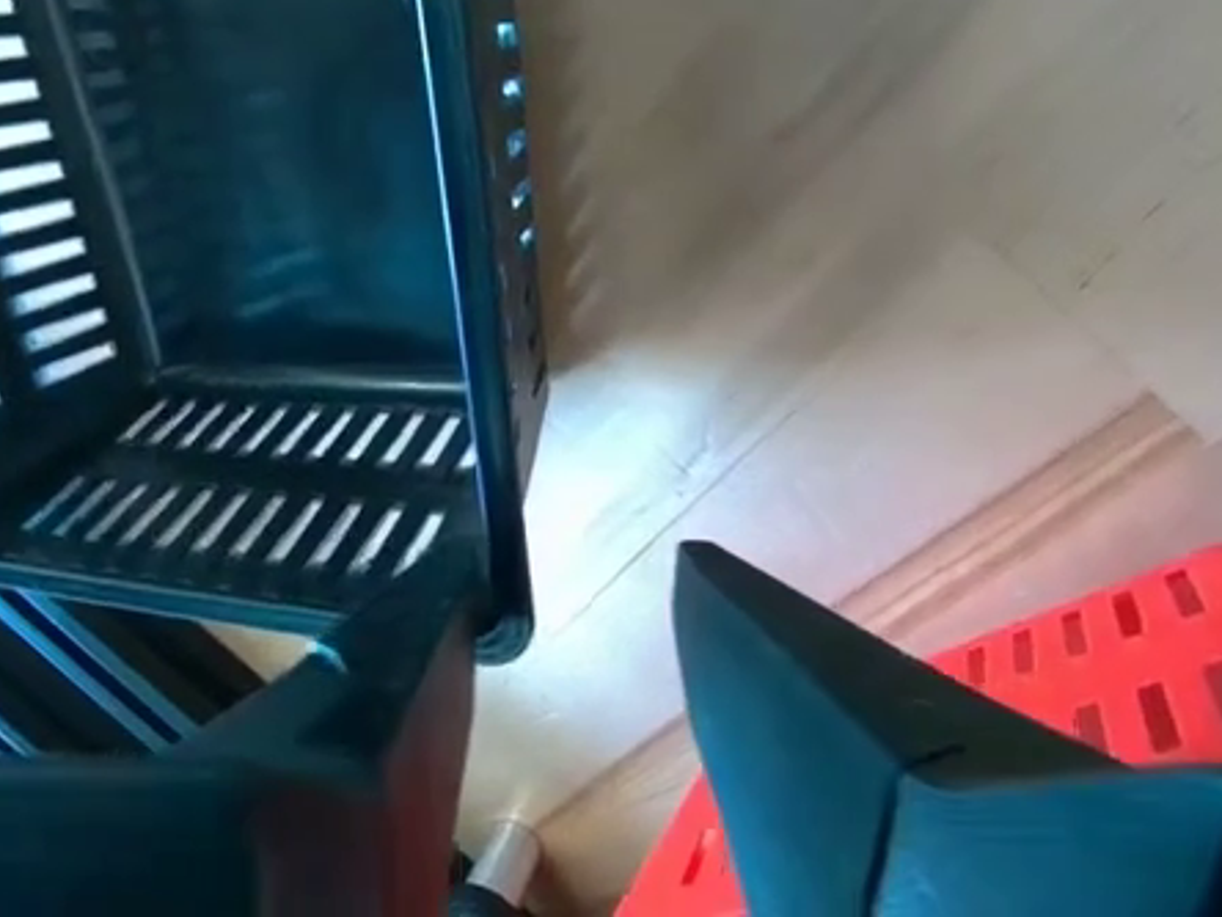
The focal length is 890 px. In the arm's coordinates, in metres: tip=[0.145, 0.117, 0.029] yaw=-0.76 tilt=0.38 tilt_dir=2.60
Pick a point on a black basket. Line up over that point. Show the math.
Black basket: pixel (174, 285)
Going straight down, the gripper lands at: (671, 435)
Offset right in the picture ≈ -0.096 m
Offset up in the picture ≈ 0.017 m
Picture right, in the arm's axes = (cos(yaw), sin(yaw)) = (cos(-0.76), sin(-0.76)) = (0.725, -0.689)
Picture up, in the arm's axes = (-sin(yaw), cos(yaw)) = (0.689, 0.725)
Move = offset right × picture right + offset up × picture up = -0.096 × (0.725, -0.689) + 0.017 × (0.689, 0.725) = (-0.058, 0.078) m
Goal = tip + move = (0.145, 0.117) + (-0.058, 0.078) = (0.087, 0.195) m
Length of the move = √((-0.058)² + 0.078²) = 0.097 m
Lined up already (within 0.02 m)? 0.097 ≥ 0.02, so no
